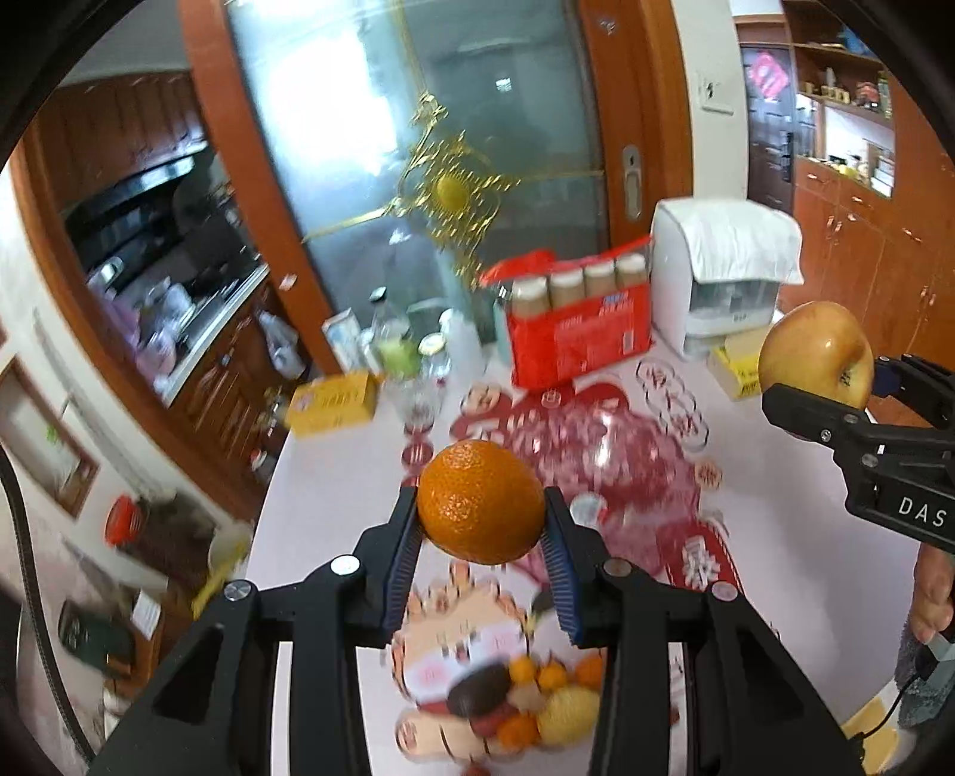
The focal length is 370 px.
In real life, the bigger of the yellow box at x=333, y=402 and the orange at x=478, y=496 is the yellow box.
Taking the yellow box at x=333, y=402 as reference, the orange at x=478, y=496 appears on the right side in the photo.
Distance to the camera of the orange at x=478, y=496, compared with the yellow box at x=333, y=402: closer.
